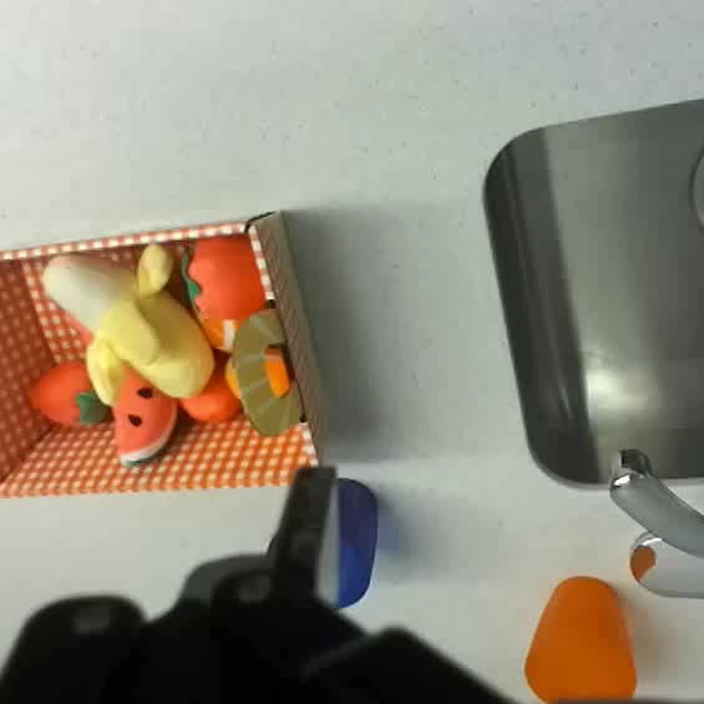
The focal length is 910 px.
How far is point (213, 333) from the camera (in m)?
0.62
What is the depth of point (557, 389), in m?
0.77
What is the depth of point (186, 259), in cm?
58.9
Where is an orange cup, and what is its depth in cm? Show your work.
Pixel: (578, 657)
Edges: (533, 642), (627, 636)
Size in pixels = sqrt((627 - 533)**2 + (642 - 636)**2) = 94 px
Physical size ~ 6.7 cm
Distance from the camera = focal length * physical size / size in pixels = 910 * 6.7 / 94 = 64.9 cm
